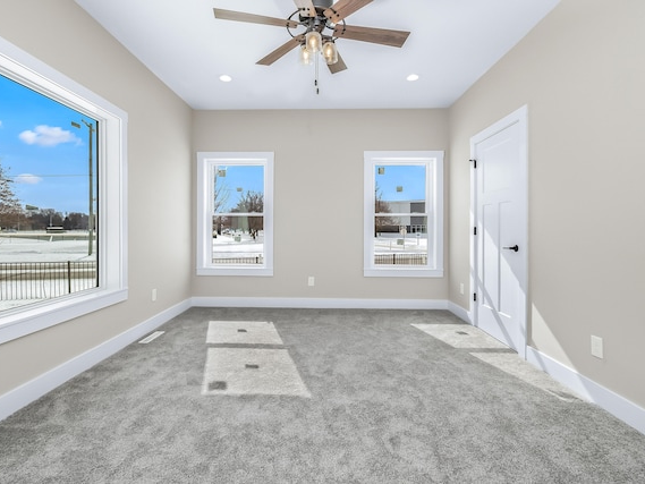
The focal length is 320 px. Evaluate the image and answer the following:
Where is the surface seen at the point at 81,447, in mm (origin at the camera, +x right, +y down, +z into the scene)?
(-1195, 1017, 1583)

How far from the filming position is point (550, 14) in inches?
94.0

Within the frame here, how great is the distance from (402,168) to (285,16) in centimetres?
258

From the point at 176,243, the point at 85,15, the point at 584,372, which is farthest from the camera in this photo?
the point at 176,243

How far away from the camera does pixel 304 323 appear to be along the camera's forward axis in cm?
370

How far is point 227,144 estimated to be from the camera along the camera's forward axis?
4445 mm

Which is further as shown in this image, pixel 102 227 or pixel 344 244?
pixel 344 244

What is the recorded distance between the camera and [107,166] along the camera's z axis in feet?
9.52

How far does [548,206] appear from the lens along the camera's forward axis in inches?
96.0

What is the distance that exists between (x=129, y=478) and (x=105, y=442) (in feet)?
1.17

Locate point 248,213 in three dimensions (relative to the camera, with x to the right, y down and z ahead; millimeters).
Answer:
(-1053, -407, 4542)

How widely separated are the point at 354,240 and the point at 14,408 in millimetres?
3530

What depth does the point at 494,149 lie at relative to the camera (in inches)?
126

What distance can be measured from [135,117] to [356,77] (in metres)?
2.31

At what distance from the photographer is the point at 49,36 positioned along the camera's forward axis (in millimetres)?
2173

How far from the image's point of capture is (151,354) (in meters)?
2.77

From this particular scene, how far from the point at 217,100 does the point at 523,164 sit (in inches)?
142

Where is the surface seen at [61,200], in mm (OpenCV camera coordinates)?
(-2053, -331, 2522)

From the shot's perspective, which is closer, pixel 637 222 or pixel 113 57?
pixel 637 222

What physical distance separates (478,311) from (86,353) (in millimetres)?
3761

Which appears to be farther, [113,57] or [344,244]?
[344,244]

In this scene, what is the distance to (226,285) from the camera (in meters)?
4.49

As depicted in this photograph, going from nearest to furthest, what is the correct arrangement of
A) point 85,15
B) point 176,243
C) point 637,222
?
1. point 637,222
2. point 85,15
3. point 176,243
